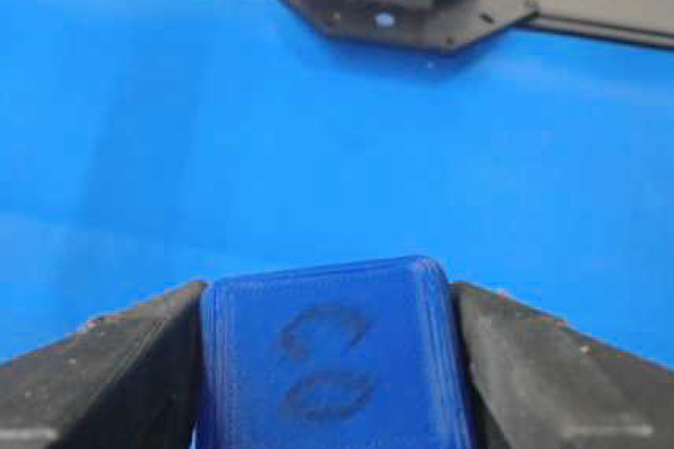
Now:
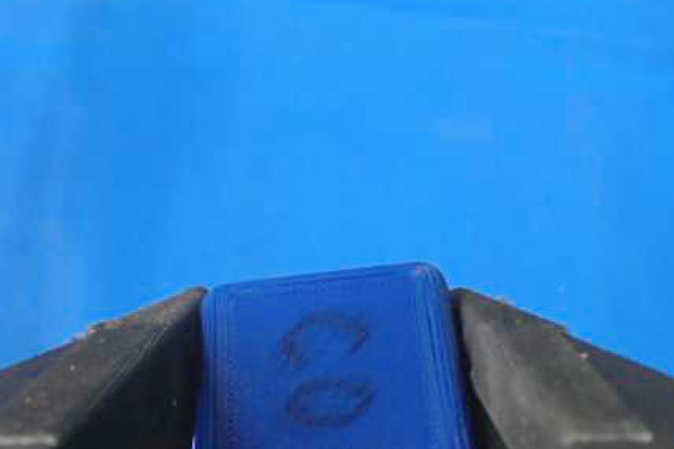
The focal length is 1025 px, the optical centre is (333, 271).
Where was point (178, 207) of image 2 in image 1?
hidden
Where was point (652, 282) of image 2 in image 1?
out of view
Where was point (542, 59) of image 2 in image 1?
hidden
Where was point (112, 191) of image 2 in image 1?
hidden
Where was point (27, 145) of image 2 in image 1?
out of view
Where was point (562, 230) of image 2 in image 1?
out of view
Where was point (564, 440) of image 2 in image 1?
on the gripper
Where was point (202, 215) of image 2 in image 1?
out of view
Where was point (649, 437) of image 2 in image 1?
on the gripper
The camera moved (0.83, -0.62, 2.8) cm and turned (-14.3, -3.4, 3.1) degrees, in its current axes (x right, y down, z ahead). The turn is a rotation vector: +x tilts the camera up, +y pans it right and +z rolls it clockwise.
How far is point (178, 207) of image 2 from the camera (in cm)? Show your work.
In image 1: hidden, so can't triangulate
Estimated depth: about 45.8 cm
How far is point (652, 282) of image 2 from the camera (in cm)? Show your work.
In image 1: out of view, so can't triangulate
Estimated depth: about 45.8 cm
